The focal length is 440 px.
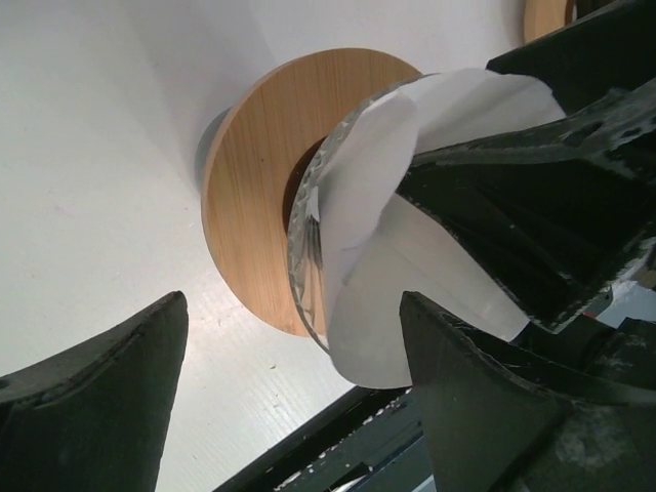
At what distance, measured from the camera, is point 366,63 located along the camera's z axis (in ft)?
0.551

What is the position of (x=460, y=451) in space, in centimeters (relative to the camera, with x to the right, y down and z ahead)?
(2.9, 4.5, 9.8)

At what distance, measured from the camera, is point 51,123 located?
9.61 inches

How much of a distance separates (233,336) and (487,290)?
0.731ft

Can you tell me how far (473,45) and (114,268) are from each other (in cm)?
31.7

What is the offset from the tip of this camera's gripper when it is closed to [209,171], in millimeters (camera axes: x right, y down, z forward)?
(-30, -45, 4)

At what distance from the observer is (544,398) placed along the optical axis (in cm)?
6.5

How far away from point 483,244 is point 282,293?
79 mm

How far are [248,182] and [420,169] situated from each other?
61mm

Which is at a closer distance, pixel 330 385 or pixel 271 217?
pixel 271 217

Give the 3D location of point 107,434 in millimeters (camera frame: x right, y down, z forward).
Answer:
(-44, 37, 84)

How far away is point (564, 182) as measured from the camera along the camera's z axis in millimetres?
124

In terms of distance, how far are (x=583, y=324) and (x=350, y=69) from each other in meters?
0.375

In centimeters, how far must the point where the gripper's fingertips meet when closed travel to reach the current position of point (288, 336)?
21.5

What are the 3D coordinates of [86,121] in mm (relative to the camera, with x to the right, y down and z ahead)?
(-144, -74, 252)

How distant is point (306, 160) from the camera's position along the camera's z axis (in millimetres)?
168

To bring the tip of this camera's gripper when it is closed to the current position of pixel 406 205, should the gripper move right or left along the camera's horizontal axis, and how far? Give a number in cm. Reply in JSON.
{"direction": "right", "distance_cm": 4.1}

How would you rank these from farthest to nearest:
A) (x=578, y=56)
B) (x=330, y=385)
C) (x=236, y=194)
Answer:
(x=330, y=385)
(x=578, y=56)
(x=236, y=194)

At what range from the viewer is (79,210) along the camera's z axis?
263 mm

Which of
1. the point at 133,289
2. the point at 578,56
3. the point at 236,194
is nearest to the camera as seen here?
the point at 236,194

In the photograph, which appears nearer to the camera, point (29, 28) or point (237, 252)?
point (237, 252)

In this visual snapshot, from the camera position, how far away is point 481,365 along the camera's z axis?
0.286 feet

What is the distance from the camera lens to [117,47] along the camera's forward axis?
24.9 cm

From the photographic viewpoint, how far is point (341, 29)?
0.305m

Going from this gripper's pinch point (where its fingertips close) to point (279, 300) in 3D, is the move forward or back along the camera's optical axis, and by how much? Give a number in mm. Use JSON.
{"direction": "forward", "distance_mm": 31}

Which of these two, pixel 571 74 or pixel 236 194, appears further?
pixel 571 74

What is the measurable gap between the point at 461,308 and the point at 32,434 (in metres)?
0.138
